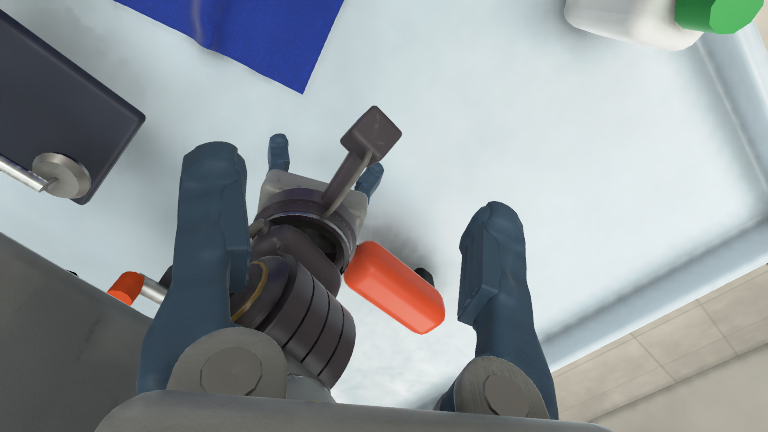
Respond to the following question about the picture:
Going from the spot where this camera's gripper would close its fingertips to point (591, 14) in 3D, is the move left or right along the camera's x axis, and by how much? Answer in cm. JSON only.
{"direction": "right", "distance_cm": 16.5}

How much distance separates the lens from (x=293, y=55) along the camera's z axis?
34.8cm

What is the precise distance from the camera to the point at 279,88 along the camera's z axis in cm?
36.4

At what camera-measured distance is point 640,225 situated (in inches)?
18.30

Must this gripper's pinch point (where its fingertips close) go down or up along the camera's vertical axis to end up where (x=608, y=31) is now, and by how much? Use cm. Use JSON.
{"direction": "up", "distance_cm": 12.9}

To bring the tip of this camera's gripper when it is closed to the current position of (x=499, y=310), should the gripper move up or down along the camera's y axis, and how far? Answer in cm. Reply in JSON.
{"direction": "down", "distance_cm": 2.9}

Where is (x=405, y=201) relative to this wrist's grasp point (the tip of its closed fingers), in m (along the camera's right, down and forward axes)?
(0.032, -0.012, 0.315)

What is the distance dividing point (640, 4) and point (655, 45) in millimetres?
32

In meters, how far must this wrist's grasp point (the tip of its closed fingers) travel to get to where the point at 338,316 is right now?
0.09

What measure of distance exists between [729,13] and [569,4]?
0.14m

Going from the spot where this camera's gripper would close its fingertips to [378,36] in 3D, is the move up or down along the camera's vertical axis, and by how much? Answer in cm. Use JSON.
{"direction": "up", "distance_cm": 16.0}

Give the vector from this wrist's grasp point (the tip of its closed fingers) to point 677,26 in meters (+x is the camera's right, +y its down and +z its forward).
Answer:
(0.192, -0.114, 0.112)

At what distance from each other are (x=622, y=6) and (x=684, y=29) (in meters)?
0.04

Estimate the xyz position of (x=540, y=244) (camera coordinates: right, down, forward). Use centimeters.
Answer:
(20.1, 3.7, 47.7)

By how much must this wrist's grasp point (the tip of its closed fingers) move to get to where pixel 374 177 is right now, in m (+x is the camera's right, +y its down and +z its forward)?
(-0.002, -0.029, 0.204)

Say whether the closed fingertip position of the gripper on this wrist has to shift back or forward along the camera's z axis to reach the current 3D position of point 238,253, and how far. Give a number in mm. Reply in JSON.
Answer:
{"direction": "back", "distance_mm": 40}

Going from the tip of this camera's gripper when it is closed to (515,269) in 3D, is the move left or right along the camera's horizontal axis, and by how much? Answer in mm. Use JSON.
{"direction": "right", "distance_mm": 45}

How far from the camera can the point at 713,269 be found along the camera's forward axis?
46.8 cm

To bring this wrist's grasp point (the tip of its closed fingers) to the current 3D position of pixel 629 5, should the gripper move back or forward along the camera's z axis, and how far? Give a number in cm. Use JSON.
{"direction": "forward", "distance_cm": 11.8}

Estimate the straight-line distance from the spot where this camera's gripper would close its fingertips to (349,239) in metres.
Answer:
0.12
